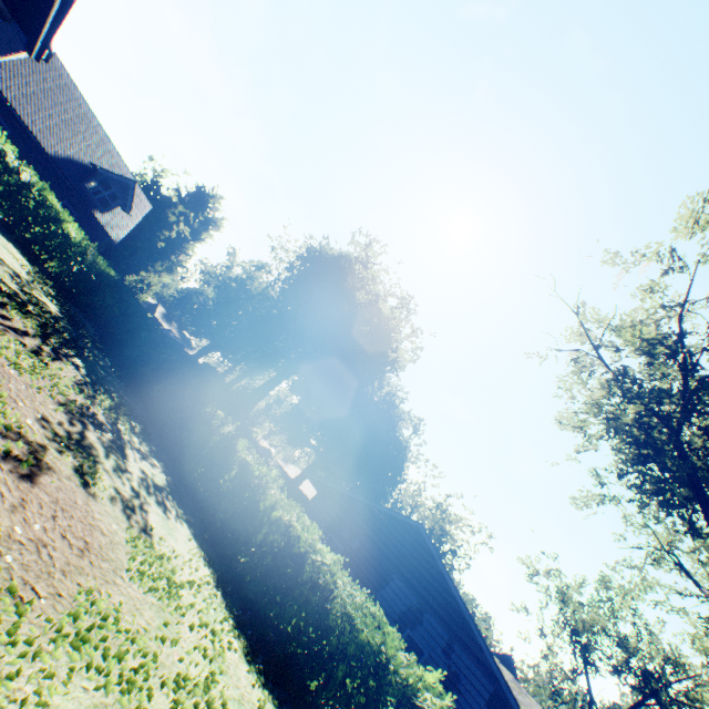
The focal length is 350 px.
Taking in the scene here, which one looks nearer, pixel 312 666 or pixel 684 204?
pixel 312 666

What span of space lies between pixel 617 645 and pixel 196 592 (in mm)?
40280

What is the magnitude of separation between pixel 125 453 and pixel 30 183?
1480 centimetres

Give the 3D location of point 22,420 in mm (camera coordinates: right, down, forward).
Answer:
(-5564, 1105, 5945)

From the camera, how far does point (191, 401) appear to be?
14547 millimetres

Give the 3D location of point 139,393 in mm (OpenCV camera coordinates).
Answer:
(-9364, 1709, 15406)

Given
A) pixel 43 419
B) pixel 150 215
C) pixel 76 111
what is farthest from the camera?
pixel 150 215

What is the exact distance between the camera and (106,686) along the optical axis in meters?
3.56

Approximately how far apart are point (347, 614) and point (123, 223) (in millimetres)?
30125

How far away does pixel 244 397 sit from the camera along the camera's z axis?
27.6 m

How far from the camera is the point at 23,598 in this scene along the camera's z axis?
11.9 ft

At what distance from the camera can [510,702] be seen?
11711 millimetres

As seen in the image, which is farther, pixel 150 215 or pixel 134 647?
pixel 150 215

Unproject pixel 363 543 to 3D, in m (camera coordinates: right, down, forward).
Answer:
(0.43, 8.65, 16.23)

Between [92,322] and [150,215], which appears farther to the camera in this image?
[150,215]

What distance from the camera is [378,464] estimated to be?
57.4 meters

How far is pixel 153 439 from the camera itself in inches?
481

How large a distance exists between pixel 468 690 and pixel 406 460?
1767 inches

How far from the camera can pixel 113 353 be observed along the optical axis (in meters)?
17.0

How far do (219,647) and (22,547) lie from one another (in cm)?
385

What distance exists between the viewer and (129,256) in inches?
2194

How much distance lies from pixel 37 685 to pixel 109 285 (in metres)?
19.6

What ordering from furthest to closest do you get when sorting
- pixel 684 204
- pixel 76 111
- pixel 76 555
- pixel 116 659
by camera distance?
1. pixel 76 111
2. pixel 684 204
3. pixel 76 555
4. pixel 116 659
